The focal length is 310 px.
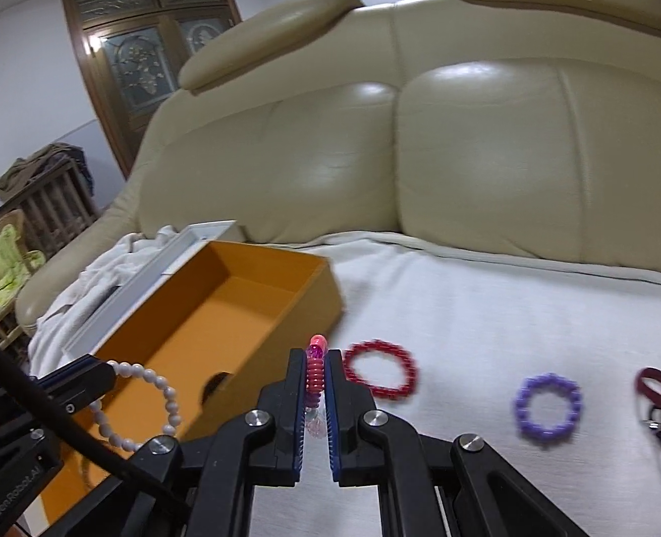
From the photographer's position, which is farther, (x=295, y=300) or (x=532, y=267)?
(x=532, y=267)

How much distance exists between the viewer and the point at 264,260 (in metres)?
0.340

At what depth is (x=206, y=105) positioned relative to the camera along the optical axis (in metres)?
0.680

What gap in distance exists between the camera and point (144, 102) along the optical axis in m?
2.262

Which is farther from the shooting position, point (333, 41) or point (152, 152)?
point (152, 152)

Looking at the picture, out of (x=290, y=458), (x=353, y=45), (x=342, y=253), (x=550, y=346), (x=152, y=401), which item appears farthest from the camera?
(x=353, y=45)

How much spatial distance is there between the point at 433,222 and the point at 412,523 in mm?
362

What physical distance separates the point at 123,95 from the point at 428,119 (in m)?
2.983

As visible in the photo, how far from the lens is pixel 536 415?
160mm

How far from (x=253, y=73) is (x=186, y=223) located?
0.369 m

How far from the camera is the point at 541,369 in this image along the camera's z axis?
0.619 ft

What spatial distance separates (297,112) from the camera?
1.597ft

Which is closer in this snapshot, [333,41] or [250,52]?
[333,41]

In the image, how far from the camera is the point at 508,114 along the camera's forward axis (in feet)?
0.945

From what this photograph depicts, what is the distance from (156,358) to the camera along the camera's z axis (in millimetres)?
319

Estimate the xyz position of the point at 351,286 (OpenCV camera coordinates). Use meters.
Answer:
(0.023, 0.020, 0.343)

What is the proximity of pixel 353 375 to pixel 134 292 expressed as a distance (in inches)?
16.10

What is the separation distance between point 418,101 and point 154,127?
90.5 centimetres

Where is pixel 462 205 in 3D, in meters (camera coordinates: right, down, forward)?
(0.157, -0.074, 0.338)

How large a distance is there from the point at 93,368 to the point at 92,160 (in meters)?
2.751

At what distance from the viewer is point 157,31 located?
2124 mm

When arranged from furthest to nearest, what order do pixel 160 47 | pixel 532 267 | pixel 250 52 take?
pixel 160 47 > pixel 250 52 > pixel 532 267

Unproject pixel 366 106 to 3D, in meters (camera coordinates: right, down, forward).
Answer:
(0.058, -0.249, 0.429)
